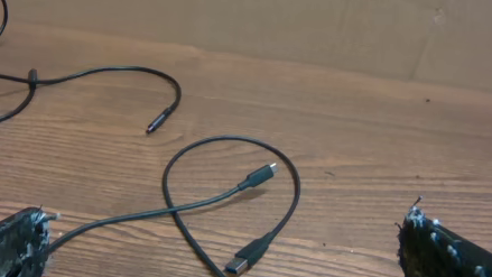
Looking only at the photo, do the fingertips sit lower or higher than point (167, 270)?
Higher
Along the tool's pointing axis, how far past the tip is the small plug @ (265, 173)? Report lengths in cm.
20.8cm
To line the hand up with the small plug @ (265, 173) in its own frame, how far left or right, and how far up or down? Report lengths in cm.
Right: 3.4cm, down: 14.0cm
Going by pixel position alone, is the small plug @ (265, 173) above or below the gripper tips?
Above
